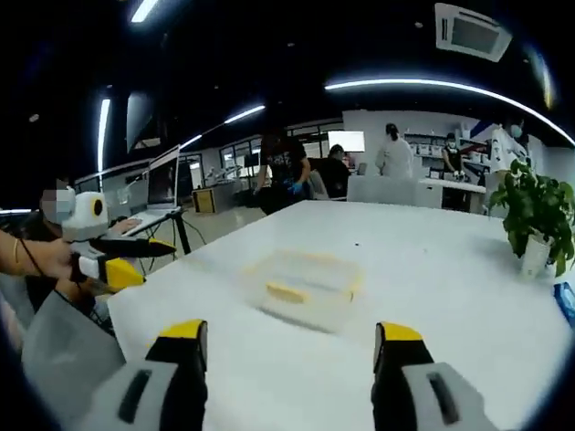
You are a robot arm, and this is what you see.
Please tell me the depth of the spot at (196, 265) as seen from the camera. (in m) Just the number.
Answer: 0.511
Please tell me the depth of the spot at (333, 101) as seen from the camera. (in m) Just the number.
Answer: 4.290
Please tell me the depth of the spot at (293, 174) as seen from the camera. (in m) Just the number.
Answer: 1.681
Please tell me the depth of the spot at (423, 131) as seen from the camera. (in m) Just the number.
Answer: 3.464
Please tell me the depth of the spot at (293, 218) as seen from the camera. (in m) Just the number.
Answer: 0.885
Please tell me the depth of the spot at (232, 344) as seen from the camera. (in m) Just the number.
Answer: 0.236
